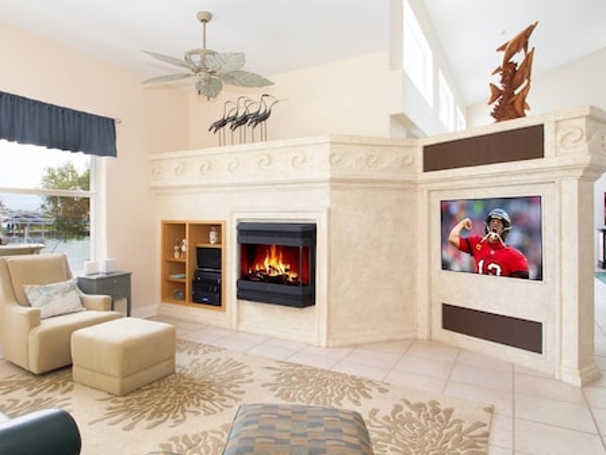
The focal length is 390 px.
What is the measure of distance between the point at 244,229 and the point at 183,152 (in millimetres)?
1432

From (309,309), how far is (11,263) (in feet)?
10.1

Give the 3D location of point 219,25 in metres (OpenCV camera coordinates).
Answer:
(-0.92, -2.21, 4.11)

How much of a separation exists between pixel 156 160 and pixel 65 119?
1.33 meters

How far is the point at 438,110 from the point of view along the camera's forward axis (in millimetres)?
7339

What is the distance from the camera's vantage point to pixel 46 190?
167 inches

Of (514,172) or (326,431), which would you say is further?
(514,172)

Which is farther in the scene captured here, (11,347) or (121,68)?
(121,68)

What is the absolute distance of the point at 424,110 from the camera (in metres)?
5.91

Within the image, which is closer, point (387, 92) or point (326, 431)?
point (326, 431)

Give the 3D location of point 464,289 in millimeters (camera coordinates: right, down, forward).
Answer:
(1672, 643, 4245)

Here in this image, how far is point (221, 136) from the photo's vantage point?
5802 millimetres

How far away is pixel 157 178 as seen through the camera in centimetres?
535

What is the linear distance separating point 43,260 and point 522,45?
524 centimetres

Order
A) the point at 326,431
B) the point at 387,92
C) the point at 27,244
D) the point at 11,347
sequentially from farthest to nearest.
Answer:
the point at 387,92 > the point at 27,244 > the point at 11,347 > the point at 326,431

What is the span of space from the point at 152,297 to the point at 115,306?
63 cm

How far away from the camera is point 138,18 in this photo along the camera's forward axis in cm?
385

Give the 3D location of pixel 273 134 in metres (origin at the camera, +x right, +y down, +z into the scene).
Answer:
(-0.44, -1.34, 5.56)

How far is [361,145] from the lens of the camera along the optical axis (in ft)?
14.1

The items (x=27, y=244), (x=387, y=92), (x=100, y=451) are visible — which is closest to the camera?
(x=100, y=451)

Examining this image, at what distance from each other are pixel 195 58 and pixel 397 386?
442 centimetres

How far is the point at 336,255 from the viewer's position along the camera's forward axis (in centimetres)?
434

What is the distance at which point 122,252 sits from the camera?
497 cm
